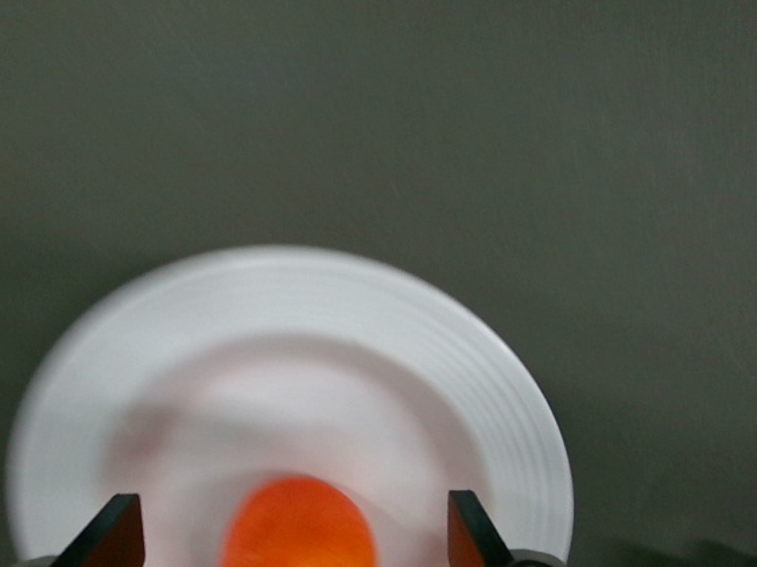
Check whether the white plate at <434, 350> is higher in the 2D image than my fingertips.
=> Yes.
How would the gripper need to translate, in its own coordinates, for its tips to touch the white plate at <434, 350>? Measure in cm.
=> Right 4.9 cm, then up 5.1 cm, then forward 3.5 cm.
